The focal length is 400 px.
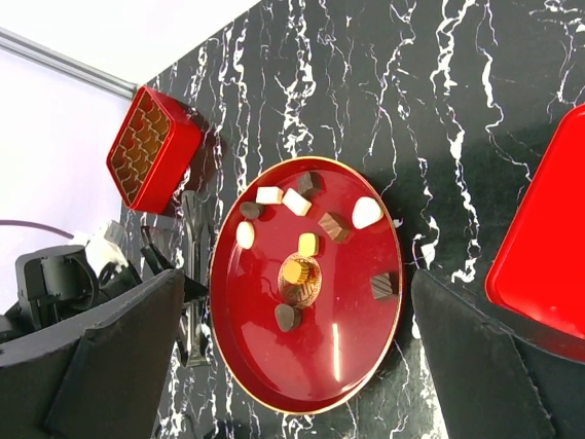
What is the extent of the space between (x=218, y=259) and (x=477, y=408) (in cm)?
51.6

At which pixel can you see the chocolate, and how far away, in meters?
(333,226), 0.459 meters

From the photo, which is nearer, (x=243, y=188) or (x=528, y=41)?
(x=528, y=41)

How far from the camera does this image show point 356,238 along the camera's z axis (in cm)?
45.3

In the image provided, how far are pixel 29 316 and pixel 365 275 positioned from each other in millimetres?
368

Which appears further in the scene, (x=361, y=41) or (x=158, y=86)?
(x=158, y=86)

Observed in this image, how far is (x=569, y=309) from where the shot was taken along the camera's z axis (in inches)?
12.15

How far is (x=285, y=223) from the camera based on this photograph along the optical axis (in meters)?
0.533

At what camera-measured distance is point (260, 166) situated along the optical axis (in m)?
0.592

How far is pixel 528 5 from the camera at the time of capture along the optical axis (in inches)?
14.76

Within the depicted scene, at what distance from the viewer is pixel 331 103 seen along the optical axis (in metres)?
0.520

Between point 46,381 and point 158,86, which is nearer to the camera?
point 46,381

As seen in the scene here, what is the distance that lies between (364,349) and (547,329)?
353 millimetres

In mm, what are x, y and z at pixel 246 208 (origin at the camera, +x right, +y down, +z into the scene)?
(-64, -15, 559)

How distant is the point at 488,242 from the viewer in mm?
361

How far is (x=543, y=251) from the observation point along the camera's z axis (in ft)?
1.073

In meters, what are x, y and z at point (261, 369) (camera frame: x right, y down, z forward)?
(-0.040, 0.193, 0.514)

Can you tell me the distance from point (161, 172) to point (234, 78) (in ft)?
0.665
